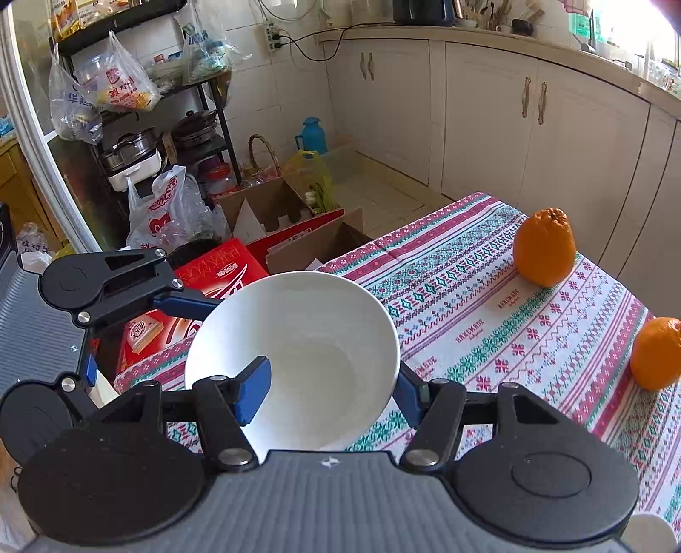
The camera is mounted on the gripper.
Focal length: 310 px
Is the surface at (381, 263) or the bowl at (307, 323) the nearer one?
The bowl at (307, 323).
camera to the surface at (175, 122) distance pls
1.256 meters.
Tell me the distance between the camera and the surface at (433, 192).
1.343 meters.
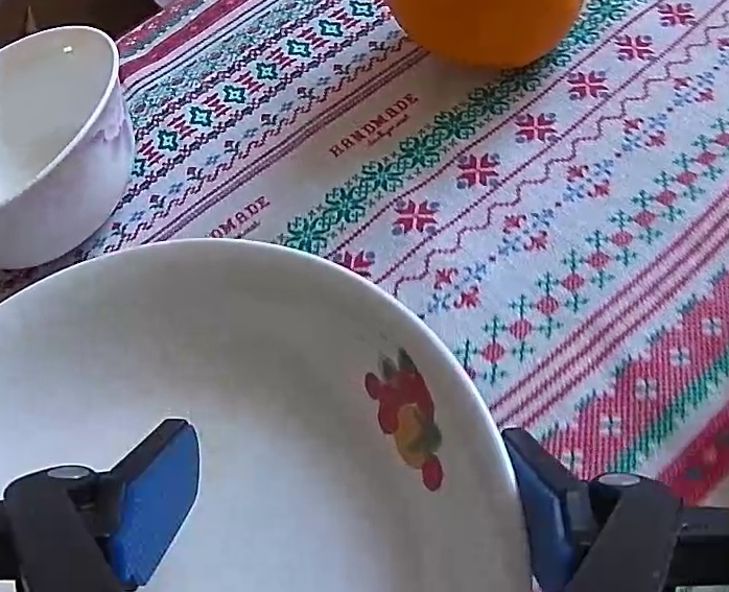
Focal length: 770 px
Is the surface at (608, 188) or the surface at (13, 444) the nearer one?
The surface at (13, 444).
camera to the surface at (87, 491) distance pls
0.100 meters.
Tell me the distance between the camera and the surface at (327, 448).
0.157 meters.
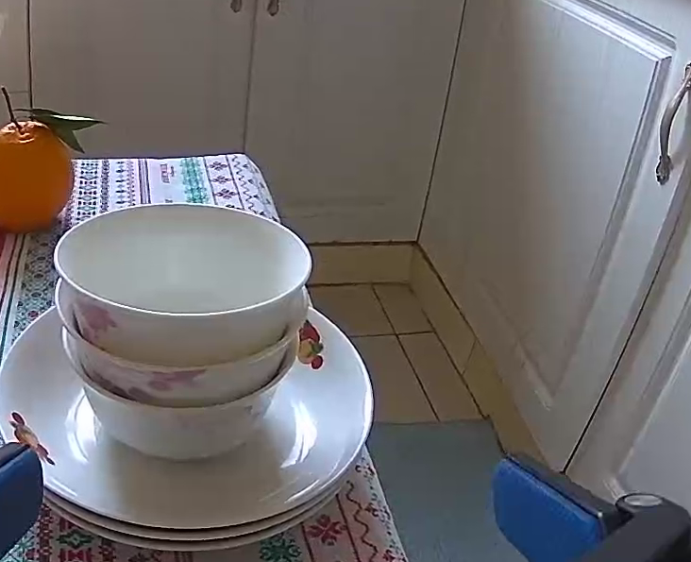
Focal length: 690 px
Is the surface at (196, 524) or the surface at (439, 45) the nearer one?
The surface at (196, 524).
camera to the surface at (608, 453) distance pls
0.875 meters.
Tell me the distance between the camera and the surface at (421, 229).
1.460 meters.
